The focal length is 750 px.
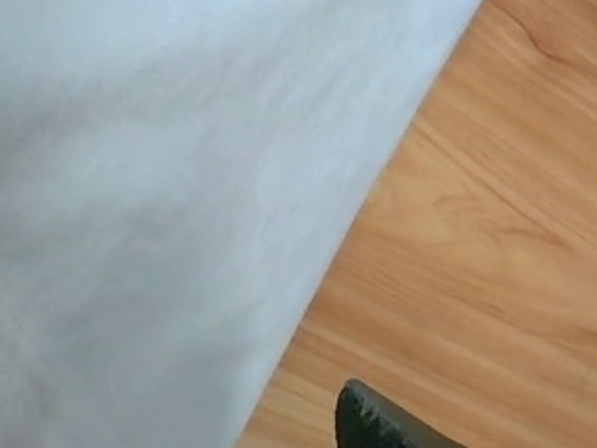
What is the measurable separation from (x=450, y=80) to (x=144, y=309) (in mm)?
135

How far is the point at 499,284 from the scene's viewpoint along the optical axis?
0.26 meters

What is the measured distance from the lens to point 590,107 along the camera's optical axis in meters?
0.30

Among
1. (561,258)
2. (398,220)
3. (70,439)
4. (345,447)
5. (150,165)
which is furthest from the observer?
(561,258)

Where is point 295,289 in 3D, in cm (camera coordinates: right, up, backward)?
(-0.1, -2.0, -22.7)

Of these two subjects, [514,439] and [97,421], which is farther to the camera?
[514,439]

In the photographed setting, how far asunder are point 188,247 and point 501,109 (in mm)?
129

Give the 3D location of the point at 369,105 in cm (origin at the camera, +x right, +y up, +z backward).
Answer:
(2.2, 3.7, -24.9)

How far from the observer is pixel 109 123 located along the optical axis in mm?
205

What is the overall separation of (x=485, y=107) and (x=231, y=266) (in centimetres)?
11.4

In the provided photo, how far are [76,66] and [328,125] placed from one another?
7.9cm

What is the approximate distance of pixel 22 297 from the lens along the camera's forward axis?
0.617 feet

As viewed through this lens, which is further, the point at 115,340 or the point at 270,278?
the point at 270,278

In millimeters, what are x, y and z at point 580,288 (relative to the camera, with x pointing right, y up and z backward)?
(98, -23, -280)

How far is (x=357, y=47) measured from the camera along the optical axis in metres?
0.25

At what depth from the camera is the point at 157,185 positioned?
0.680 feet

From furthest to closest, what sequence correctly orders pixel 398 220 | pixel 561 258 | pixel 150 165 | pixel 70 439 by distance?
pixel 561 258 → pixel 398 220 → pixel 150 165 → pixel 70 439

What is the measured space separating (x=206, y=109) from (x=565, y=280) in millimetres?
143

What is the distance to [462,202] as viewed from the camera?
0.26 m

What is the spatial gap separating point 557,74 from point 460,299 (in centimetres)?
9.4

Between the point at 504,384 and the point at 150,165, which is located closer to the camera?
the point at 150,165

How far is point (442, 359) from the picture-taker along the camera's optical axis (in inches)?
9.81

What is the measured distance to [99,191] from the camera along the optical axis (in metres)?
0.20
